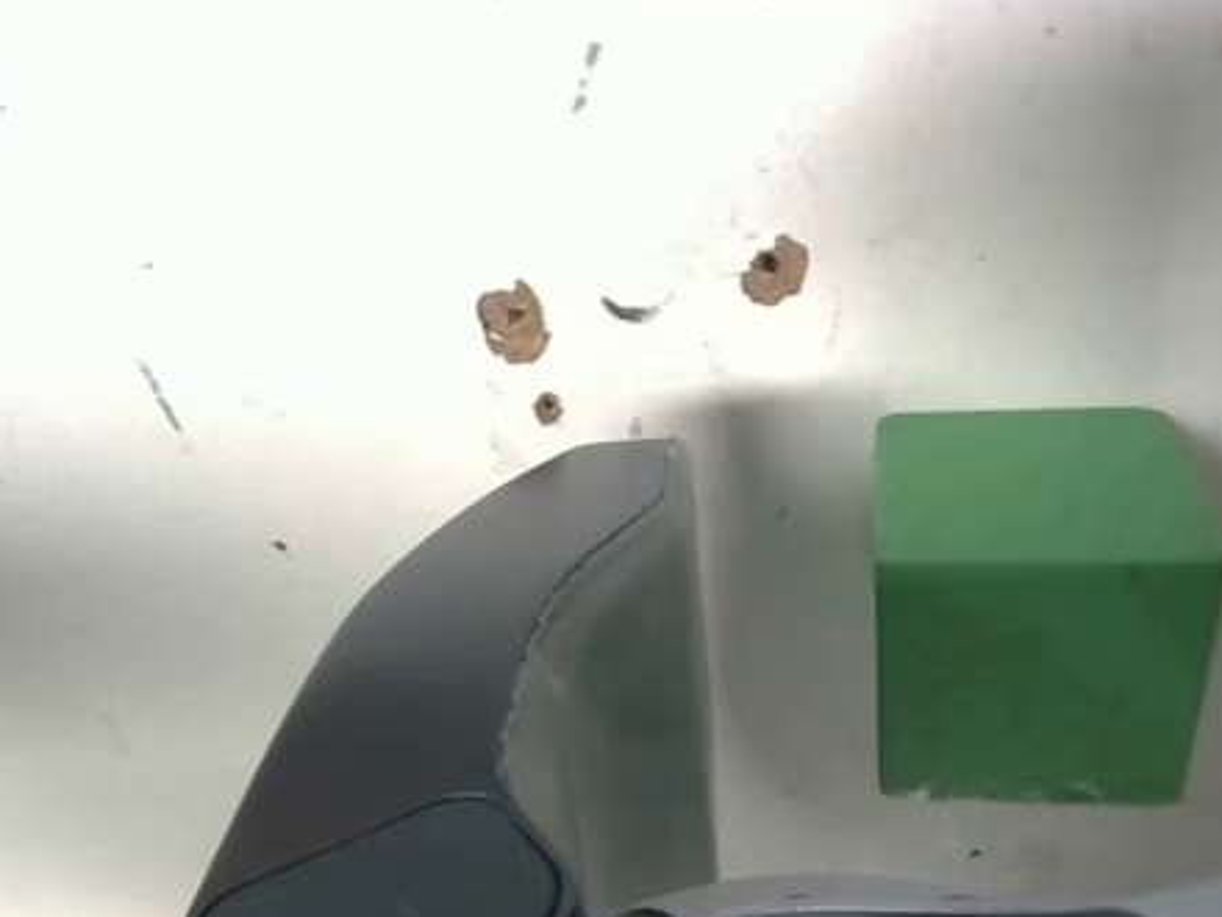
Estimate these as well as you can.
In this picture, how far from the camera is the green cube?

12.6 cm.

The green cube near (1048, 593) and the tabletop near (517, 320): distance?

8.6 cm.

Edge to edge, how wide is the green cube?

3.9 cm.

Checking: how far is the tabletop from my camera right now?

16.2 cm.

